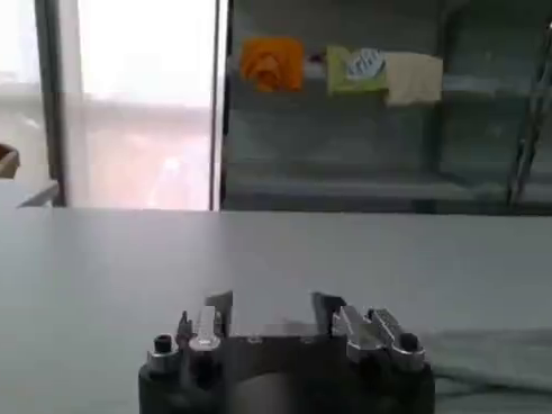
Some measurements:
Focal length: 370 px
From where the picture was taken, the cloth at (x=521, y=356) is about 1 foot away.
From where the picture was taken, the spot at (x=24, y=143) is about 5 feet away.
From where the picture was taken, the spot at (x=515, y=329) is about 1 foot away.
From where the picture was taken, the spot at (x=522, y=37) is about 5 feet away.
